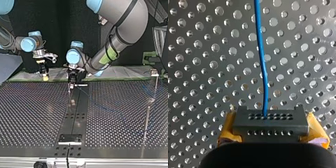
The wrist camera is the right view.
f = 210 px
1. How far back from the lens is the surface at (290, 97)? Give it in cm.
25.4 centimetres.
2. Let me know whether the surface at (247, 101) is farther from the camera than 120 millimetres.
Yes.
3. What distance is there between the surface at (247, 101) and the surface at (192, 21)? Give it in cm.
11.0 centimetres.
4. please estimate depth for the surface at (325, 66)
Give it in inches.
9.3 inches.
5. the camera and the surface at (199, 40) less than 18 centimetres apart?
No.
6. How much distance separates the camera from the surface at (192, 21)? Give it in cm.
24.2 centimetres.
